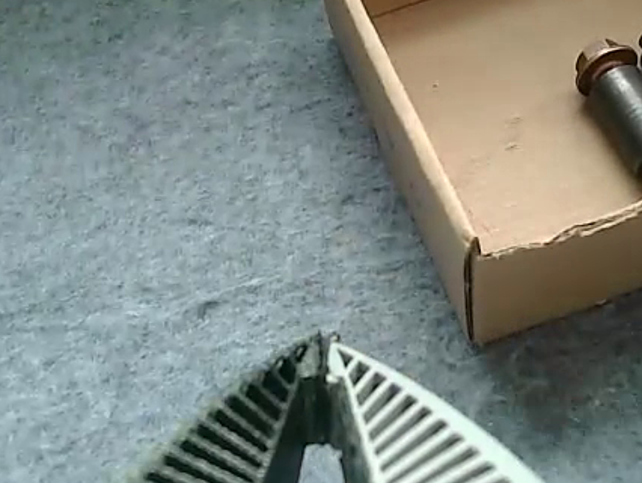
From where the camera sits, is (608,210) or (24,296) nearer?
(608,210)

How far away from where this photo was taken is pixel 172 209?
246 mm

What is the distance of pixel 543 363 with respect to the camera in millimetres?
185

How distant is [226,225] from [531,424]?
12.0 centimetres

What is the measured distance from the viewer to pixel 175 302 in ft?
0.73

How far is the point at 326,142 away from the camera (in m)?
0.25

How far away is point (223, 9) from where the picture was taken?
1.005ft

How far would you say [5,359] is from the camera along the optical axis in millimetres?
226

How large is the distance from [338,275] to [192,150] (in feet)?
0.27

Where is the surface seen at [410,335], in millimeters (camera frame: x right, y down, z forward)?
(26, 28, 198)

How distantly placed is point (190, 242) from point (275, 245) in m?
0.03

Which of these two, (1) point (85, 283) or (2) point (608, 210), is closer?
(2) point (608, 210)

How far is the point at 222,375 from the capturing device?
0.20 metres

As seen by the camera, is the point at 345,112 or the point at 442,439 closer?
the point at 442,439

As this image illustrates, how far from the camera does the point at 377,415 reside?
106 mm

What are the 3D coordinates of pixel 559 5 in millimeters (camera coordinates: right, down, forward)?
(92, -91, 259)

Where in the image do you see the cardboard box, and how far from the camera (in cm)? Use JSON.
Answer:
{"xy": [638, 261], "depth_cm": 17.2}

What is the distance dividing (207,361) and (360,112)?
0.353 ft
